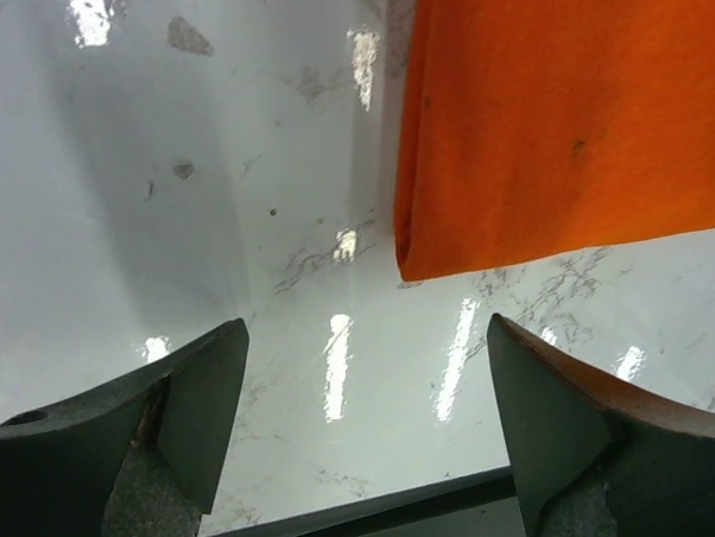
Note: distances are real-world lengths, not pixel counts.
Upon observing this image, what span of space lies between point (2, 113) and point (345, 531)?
245mm

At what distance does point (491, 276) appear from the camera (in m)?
0.183

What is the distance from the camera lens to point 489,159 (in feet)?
0.429

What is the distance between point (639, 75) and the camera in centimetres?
12.9

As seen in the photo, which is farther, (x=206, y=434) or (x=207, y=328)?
(x=207, y=328)

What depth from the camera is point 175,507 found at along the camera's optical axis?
0.095m

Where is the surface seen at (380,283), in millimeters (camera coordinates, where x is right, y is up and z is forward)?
(8, -5, 169)

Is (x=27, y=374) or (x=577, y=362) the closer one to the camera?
(x=577, y=362)

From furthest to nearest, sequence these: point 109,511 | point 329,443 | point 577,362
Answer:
point 329,443, point 577,362, point 109,511

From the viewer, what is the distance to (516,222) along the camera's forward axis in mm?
145

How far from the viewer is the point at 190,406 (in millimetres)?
103

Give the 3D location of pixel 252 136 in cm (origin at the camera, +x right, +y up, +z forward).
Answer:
(-2.9, 3.6, 12.9)

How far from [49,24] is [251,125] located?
48mm

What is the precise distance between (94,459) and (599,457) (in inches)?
3.11

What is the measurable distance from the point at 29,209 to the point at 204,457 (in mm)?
79

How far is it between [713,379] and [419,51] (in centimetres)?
29.3

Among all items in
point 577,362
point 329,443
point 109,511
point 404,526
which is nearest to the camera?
point 109,511

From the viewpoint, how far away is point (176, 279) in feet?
0.478

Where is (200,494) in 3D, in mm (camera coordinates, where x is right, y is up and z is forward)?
(-37, -53, 109)

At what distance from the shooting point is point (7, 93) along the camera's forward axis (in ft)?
0.357

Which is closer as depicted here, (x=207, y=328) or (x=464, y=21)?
(x=464, y=21)

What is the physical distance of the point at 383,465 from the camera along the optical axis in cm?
23.2

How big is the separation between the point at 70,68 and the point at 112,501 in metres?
0.095
